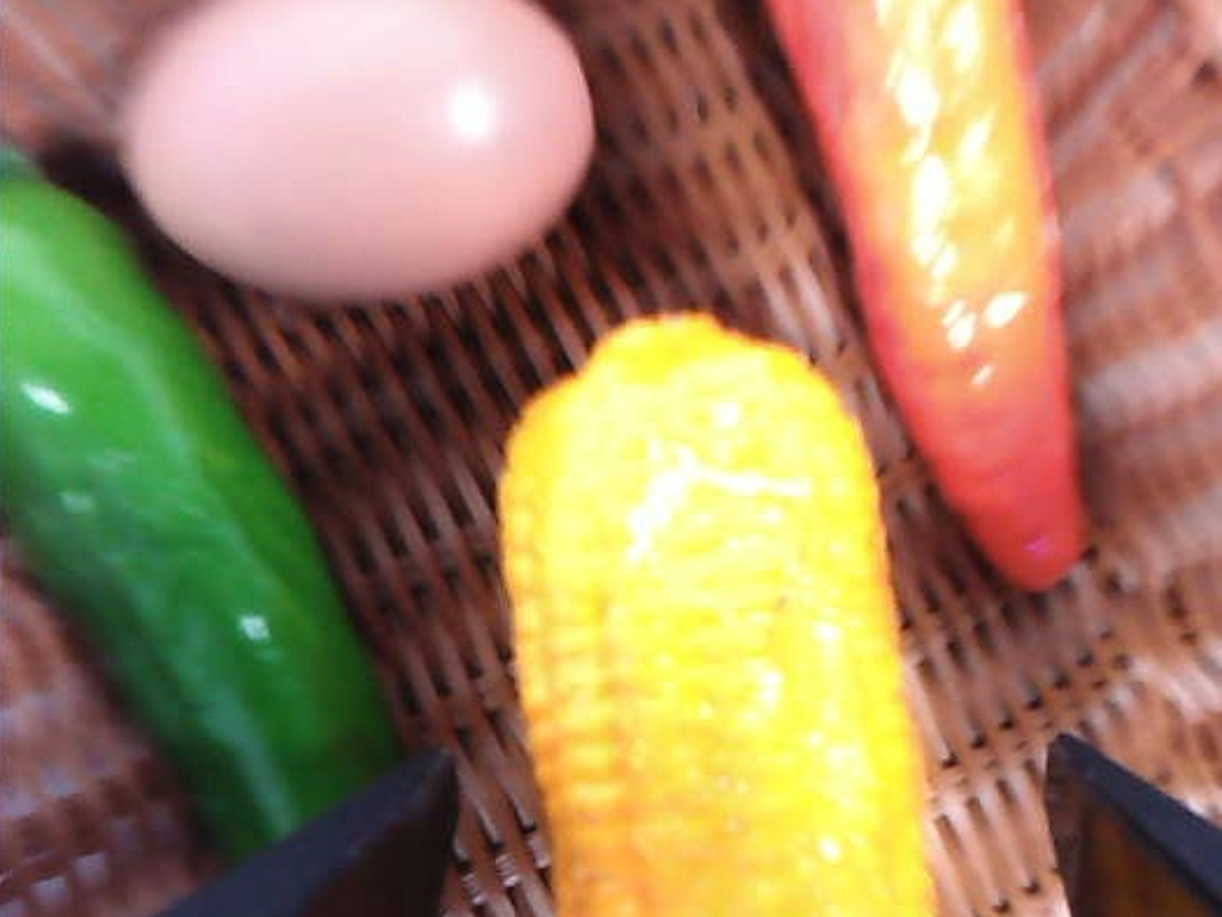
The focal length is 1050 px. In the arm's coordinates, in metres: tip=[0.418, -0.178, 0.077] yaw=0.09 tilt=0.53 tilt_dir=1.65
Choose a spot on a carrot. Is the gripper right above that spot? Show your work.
Carrot: pixel (950, 236)
Spot straight below the gripper: (763, 769)
Error right in the picture ≈ 0.025 m
Error up in the picture ≈ 0.069 m
Picture right, in the arm's axes = (cos(yaw), sin(yaw)) = (cos(0.09), sin(0.09)) = (0.996, 0.090)
Picture up, in the arm's axes = (-sin(yaw), cos(yaw)) = (-0.090, 0.996)
Move = error right × picture right + error up × picture up = 0.025 × (0.996, 0.090) + 0.069 × (-0.090, 0.996) = (0.019, 0.071) m
Target = tip + move = (0.418, -0.178) + (0.019, 0.071) = (0.437, -0.107) m
Distance to move = √(0.019² + 0.071²) = 0.073 m
Lined up (within 0.02 m)? 0.073 ≥ 0.02, so no
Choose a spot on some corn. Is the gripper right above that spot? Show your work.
Corn: pixel (715, 727)
Spot straight below the gripper: (763, 769)
Error right in the picture ≈ -0.006 m
Error up in the picture ≈ 0.005 m
Picture right, in the arm's axes = (cos(yaw), sin(yaw)) = (cos(0.09), sin(0.09)) = (0.996, 0.090)
Picture up, in the arm's axes = (-sin(yaw), cos(yaw)) = (-0.090, 0.996)
Move = error right × picture right + error up × picture up = -0.006 × (0.996, 0.090) + 0.005 × (-0.090, 0.996) = (-0.006, 0.004) m
Target = tip + move = (0.418, -0.178) + (-0.006, 0.004) = (0.412, -0.174) m
Distance to move = √((-0.006)² + 0.004²) = 0.007 m
Lined up (within 0.02 m)? 0.007 < 0.02, so yes
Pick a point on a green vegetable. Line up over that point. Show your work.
Green vegetable: pixel (157, 559)
Spot straight below the gripper: (763, 769)
Error right in the picture ≈ -0.078 m
Error up in the picture ≈ 0.026 m
Picture right, in the arm's axes = (cos(yaw), sin(yaw)) = (cos(0.09), sin(0.09)) = (0.996, 0.090)
Picture up, in the arm's axes = (-sin(yaw), cos(yaw)) = (-0.090, 0.996)
Move = error right × picture right + error up × picture up = -0.078 × (0.996, 0.090) + 0.026 × (-0.090, 0.996) = (-0.080, 0.019) m
Target = tip + move = (0.418, -0.178) + (-0.080, 0.019) = (0.338, -0.159) m
Distance to move = √((-0.080)² + 0.019²) = 0.082 m
Lined up before moving (within 0.02 m)? 0.082 ≥ 0.02, so no
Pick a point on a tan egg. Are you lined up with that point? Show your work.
Tan egg: pixel (352, 126)
Spot straight below the gripper: (763, 769)
Error right in the picture ≈ -0.052 m
Error up in the picture ≈ 0.080 m
Picture right, in the arm's axes = (cos(yaw), sin(yaw)) = (cos(0.09), sin(0.09)) = (0.996, 0.090)
Picture up, in the arm's axes = (-sin(yaw), cos(yaw)) = (-0.090, 0.996)
Move = error right × picture right + error up × picture up = -0.052 × (0.996, 0.090) + 0.080 × (-0.090, 0.996) = (-0.059, 0.075) m
Target = tip + move = (0.418, -0.178) + (-0.059, 0.075) = (0.359, -0.103) m
Distance to move = √((-0.059)² + 0.075²) = 0.095 m
Lined up (within 0.02 m)? 0.095 ≥ 0.02, so no
